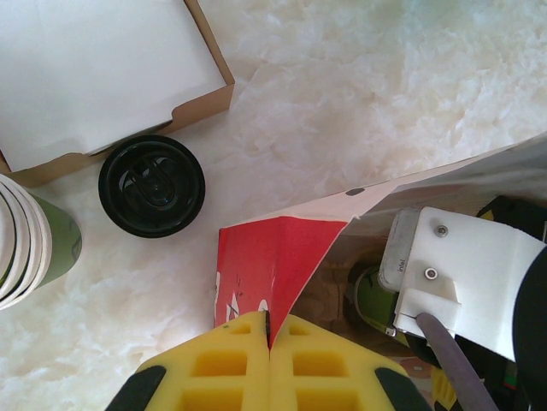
Question: width of the black lid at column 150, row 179 less than 6 cm? True or false?
Answer: False.

Question: Which way, up or down in the image, would the black lid have to slide to end up at the cardboard box at column 202, row 107?
Answer: Up.

Question: Keeping the camera still, which direction would the black lid have to move to be centred left-to-right in the image? Answer left or right.
Answer: Right.

